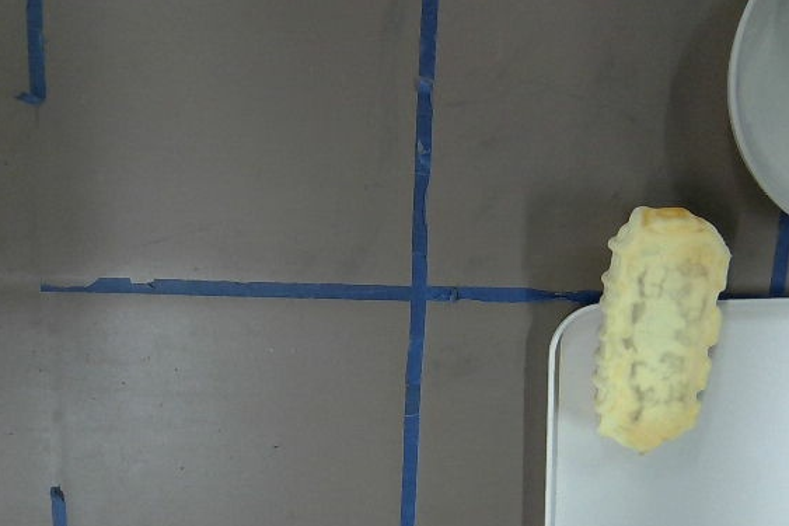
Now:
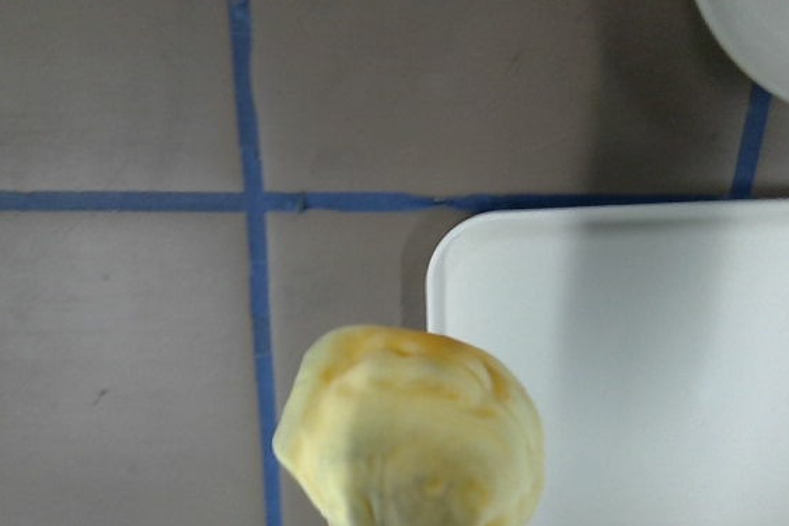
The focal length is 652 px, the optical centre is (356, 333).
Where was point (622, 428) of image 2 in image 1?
[698, 480]
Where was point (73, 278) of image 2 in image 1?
[268, 350]
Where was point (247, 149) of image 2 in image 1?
[417, 254]
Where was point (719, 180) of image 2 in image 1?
[761, 283]
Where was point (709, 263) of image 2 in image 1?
[758, 345]
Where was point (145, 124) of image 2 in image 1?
[342, 234]
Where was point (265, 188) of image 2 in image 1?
[428, 283]
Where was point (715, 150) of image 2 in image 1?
[757, 263]
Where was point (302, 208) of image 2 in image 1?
[454, 298]
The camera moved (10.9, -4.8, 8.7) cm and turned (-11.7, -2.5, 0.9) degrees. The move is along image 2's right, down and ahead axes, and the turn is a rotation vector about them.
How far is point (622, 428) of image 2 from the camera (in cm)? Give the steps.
In image 1: (698, 480)
Lens distortion: small
With the camera's turn undone = (698, 480) rotated by (11.7, 2.5, -0.9) degrees = (728, 341)
Parallax in x = 728 - 622 = 106 px
Pixels from centre = 728 - 356 = 372 px
Depth = (focal length × move right - pixels from centre × move ahead) / parallax = (652 × 10.9 - 372 × 8.7) / 106 = (7106.8 - 3236.4) / 106 = 3870.4 / 106 = 36.5 cm
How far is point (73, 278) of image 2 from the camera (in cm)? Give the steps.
In image 1: (268, 350)
Lens distortion: small
With the camera's turn undone = (268, 350) rotated by (11.7, 2.5, -0.9) degrees = (295, 217)
Parallax in x = 295 - 73 = 222 px
Pixels from centre = 295 - 356 = -61 px
Depth = (focal length × move right - pixels from centre × move ahead) / parallax = (652 × 10.9 - (-61) × 8.7) / 222 = (7106.8 - (-530.7)) / 222 = 7637.5 / 222 = 34.4 cm
